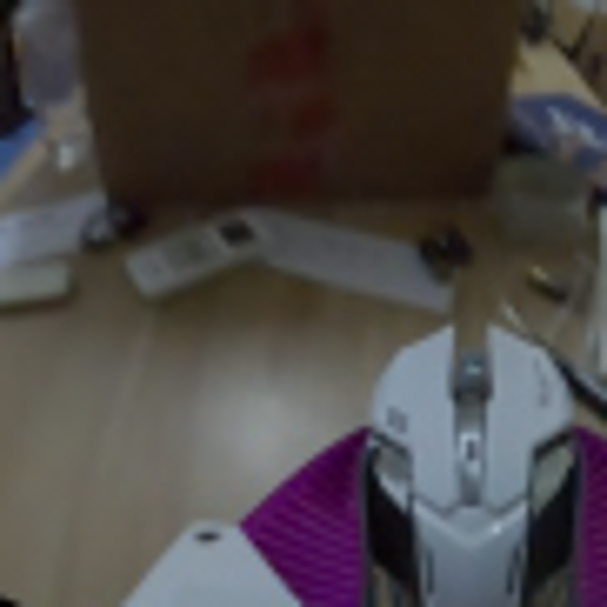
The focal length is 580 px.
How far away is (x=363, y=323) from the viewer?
0.461 m

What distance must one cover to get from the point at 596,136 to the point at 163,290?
0.538m

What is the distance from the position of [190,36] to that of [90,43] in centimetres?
9.8

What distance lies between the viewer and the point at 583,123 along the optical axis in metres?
0.669

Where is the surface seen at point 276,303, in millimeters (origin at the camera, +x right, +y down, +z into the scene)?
(-22, 0, 481)

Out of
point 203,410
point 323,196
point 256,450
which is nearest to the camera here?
point 256,450

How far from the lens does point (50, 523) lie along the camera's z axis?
33.7 cm

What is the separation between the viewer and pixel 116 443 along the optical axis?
386 mm

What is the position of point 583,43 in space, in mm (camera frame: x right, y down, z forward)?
(1256, -1196, 2270)

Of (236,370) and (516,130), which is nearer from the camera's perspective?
(236,370)

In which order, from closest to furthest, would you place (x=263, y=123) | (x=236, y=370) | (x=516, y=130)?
(x=236, y=370) → (x=263, y=123) → (x=516, y=130)

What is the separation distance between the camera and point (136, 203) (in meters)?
0.579

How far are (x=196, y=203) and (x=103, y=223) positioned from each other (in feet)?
0.327

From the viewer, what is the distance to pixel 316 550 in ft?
0.360

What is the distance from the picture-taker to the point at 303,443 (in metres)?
0.382

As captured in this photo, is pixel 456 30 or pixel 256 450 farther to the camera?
pixel 456 30

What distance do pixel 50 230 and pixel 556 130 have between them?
598 millimetres

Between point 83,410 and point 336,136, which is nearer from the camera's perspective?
point 83,410

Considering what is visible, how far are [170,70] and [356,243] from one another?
0.765ft

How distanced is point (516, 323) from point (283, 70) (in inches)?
11.59

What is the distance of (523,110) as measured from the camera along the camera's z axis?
67.8cm

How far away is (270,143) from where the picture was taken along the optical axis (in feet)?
1.757

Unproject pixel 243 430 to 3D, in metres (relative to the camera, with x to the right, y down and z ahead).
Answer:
(-0.044, 0.086, 0.392)
